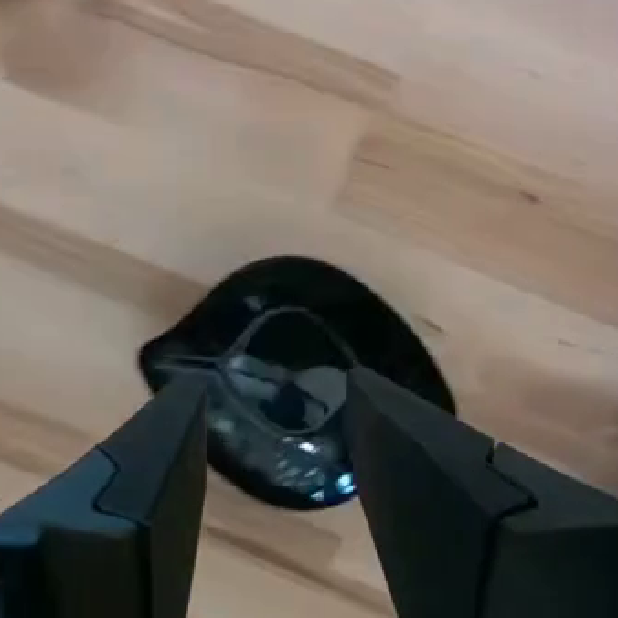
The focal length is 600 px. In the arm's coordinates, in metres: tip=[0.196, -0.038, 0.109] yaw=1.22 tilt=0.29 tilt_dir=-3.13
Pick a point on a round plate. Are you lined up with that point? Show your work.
Round plate: pixel (289, 386)
Where the gripper would land: (294, 326)
Offset right in the picture ≈ -0.001 m
Offset up in the picture ≈ -0.023 m
Picture right, in the arm's axes = (cos(yaw), sin(yaw)) = (cos(1.22), sin(1.22)) = (0.344, 0.939)
Picture up, in the arm's axes = (-sin(yaw), cos(yaw)) = (-0.939, 0.344)
Move = offset right × picture right + offset up × picture up = -0.001 × (0.344, 0.939) + (-0.023) × (-0.939, 0.344) = (0.021, -0.009) m
Target = tip + move = (0.196, -0.038) + (0.021, -0.009) = (0.217, -0.047) m
Length of the move = √(0.021² + (-0.009)²) = 0.023 m
Lined up (within 0.02 m)? 0.023 ≥ 0.02, so no
